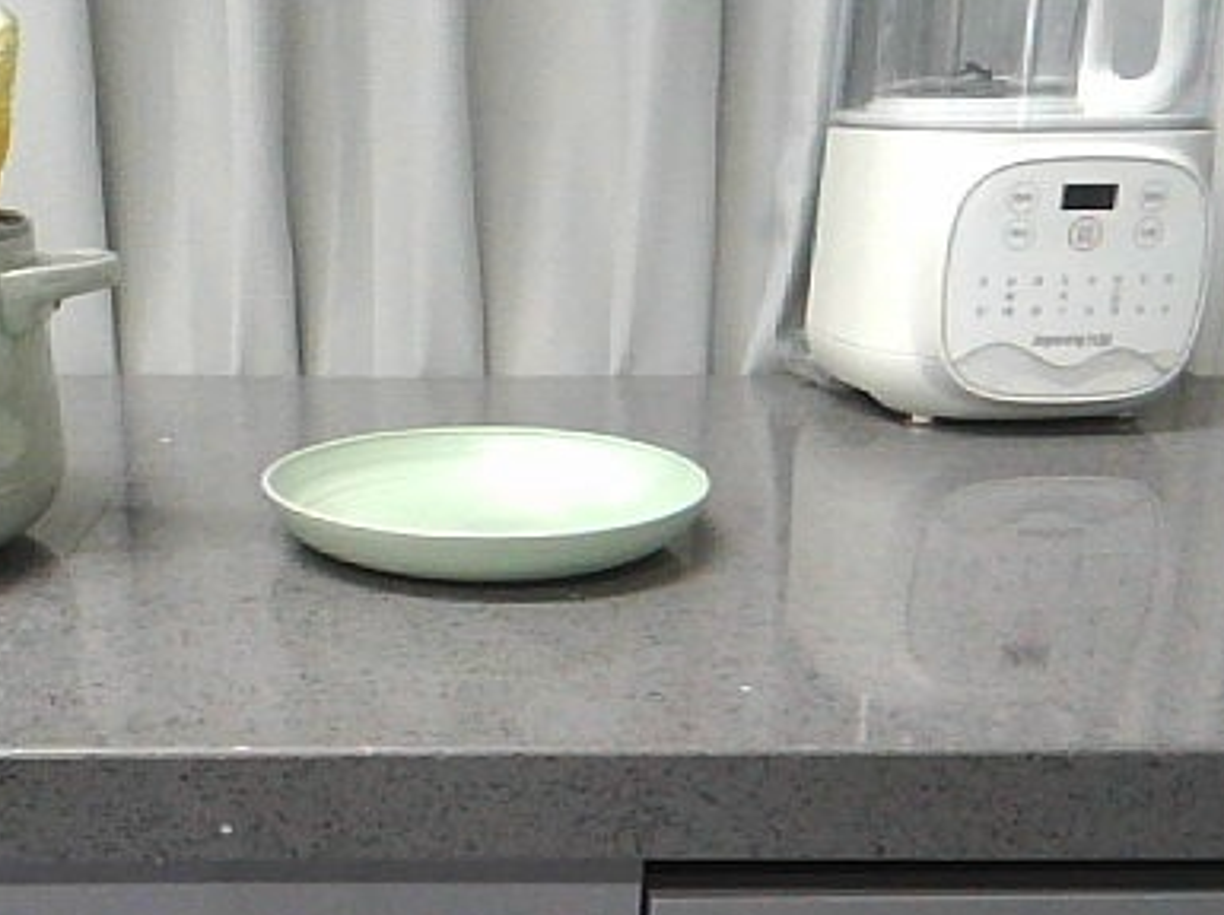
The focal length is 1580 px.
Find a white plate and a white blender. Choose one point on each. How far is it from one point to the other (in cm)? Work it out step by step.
White plate: pixel (453, 500), depth: about 74.4 cm
White blender: pixel (1018, 141), depth: about 85.3 cm
Difference across the image: about 36.4 cm
Depth difference = 85.3 - 74.4 = 10.9 cm
Straight-line distance = sqrt(difference across the image^2 + depth difference^2) = sqrt(36.4^2 + 10.9^2) = 38.0 cm
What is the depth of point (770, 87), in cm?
104.3
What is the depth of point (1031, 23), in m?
0.944
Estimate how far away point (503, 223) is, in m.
1.076
